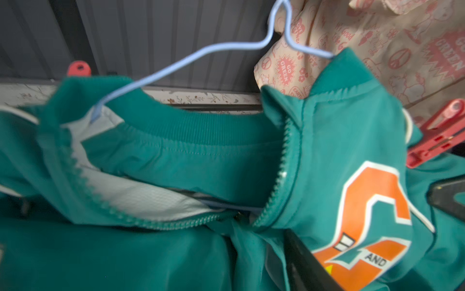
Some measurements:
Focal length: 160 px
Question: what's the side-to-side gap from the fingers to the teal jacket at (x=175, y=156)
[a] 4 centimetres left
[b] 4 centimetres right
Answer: a

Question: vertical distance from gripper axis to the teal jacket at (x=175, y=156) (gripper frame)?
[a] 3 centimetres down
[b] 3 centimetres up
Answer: b

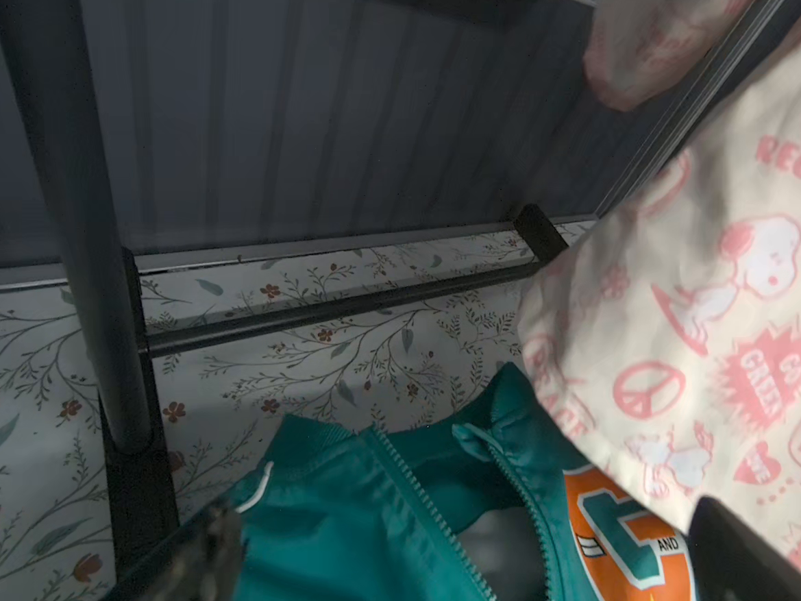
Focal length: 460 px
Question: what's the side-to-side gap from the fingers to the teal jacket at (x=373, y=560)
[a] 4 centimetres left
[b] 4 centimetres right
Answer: a

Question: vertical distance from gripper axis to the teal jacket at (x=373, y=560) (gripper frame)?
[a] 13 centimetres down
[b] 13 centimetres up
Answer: a

